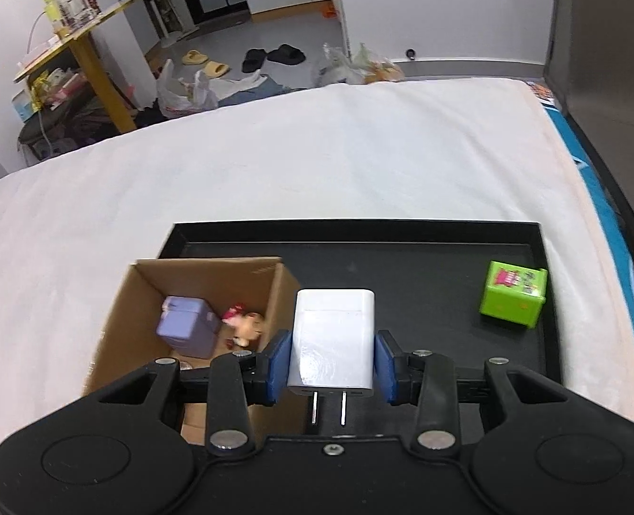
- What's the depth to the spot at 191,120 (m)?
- Approximately 0.586 metres.
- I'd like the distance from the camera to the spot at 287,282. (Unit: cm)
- That's 23.2 centimetres.
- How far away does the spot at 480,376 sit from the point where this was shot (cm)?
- The spot at 480,376 sits about 8.4 centimetres away.
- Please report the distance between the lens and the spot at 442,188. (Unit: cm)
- Somewhere near 37.5 centimetres.
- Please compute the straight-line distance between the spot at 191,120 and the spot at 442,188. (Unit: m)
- Around 0.459 metres.
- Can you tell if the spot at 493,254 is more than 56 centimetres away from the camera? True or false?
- false
